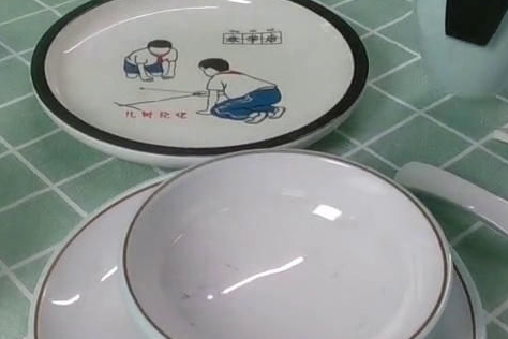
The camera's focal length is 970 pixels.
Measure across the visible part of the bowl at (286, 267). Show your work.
Physical size ≈ 12.5 cm
Edges: (121, 255), (444, 302)
Size in the image = √((444 − 121)² + (302 − 255)²) = 326 px
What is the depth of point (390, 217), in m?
0.407
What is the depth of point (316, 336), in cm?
39.2
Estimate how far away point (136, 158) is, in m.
0.478
